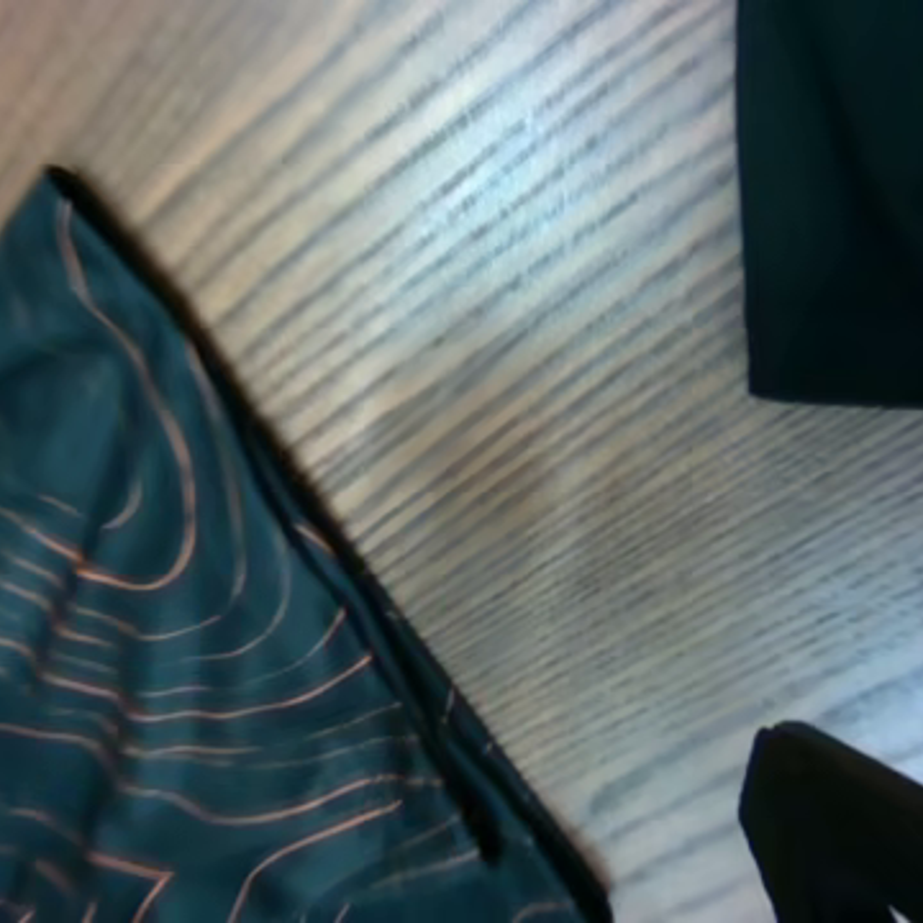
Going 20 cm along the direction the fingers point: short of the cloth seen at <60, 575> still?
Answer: no
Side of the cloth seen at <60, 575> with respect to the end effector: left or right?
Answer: left
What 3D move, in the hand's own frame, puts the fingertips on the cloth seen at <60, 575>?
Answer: 7.6 cm to the left, 4.4 cm down, 10.8 cm forward
